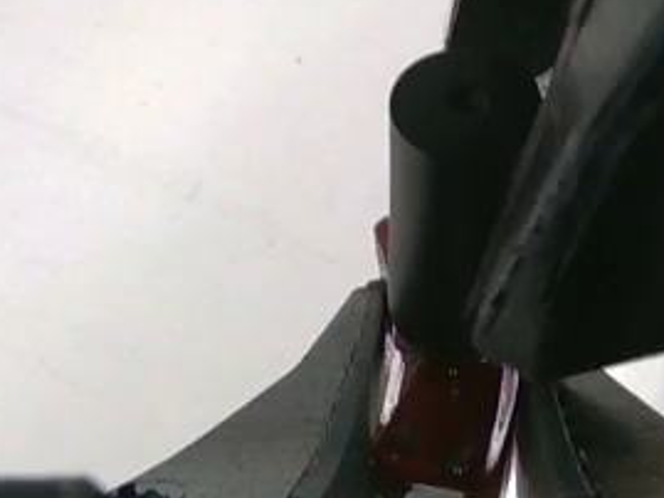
black cap position in the image: x=460, y=173
pixel x=154, y=122–pixel x=275, y=329 distance: 118 mm
the small dark red bottle distance from viewpoint: 117 mm
